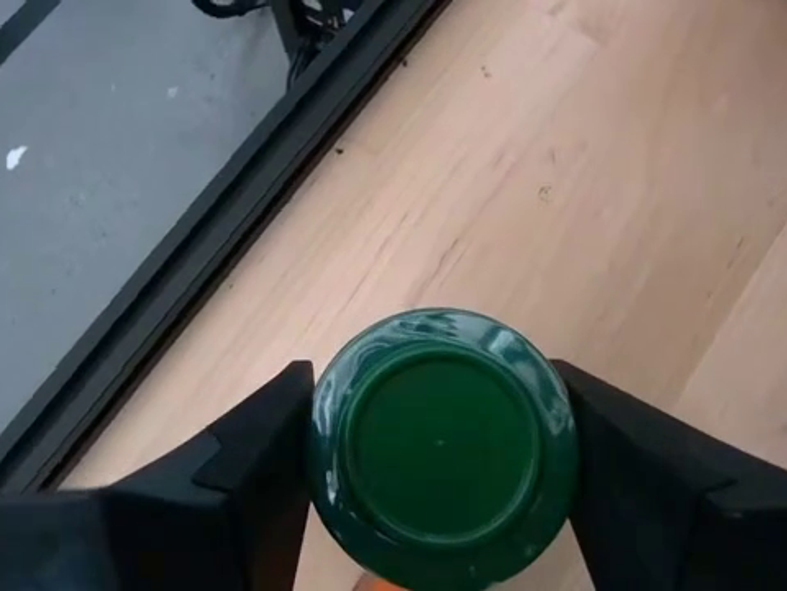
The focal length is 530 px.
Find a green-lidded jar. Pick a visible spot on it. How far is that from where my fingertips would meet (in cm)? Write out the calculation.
Where the fingertips would meet: pixel (427, 394), depth ≈ 11.0 cm
Green-lidded jar: pixel (445, 440), depth ≈ 8.1 cm
Ahead = object depth - fingertip depth = 8.1 - 11.0 = -2.9 cm
Right of the fingertips ≈ 0.0 cm
Down from the fingertips ≈ 0.2 cm
Distance = √(ahead² + right² + down²) = √((-2.9)² + 0.0² + 0.2²) = 2.9 cm
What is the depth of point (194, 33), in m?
1.20
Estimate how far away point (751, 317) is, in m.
0.19
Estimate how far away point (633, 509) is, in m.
0.07
